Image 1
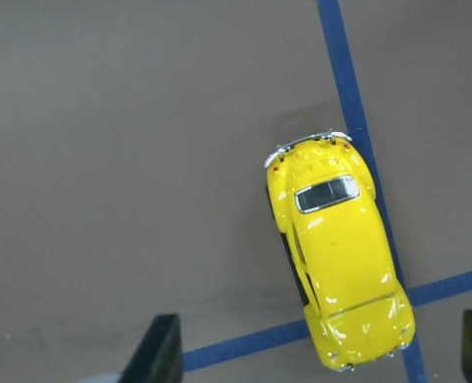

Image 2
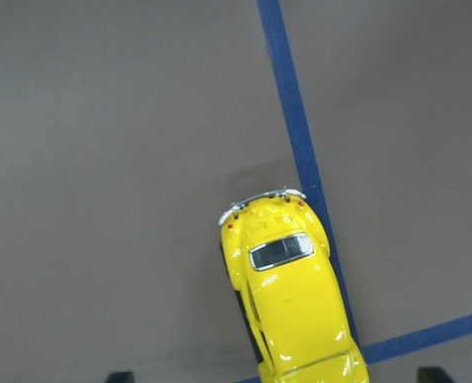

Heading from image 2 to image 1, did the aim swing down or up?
down

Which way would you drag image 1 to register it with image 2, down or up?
down

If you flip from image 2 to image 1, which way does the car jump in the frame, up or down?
up

